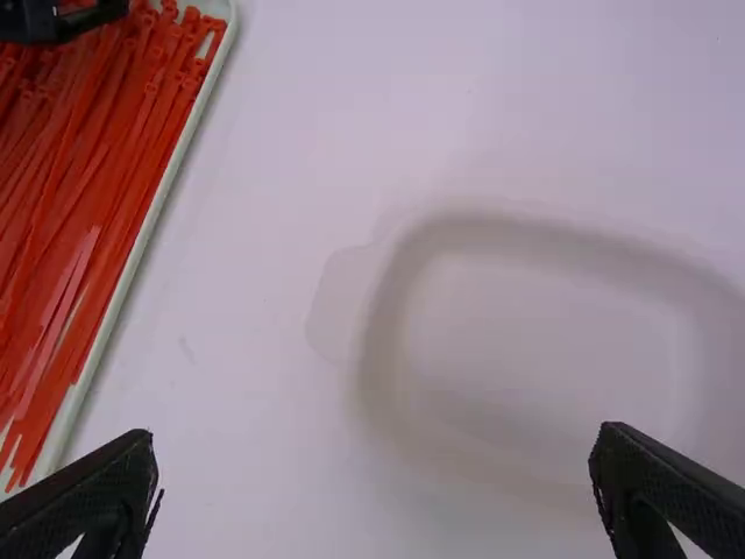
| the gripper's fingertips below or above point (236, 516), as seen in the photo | above |
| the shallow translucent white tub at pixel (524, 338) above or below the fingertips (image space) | above |
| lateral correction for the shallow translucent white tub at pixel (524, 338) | right |
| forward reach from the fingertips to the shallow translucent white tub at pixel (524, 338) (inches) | 6 |
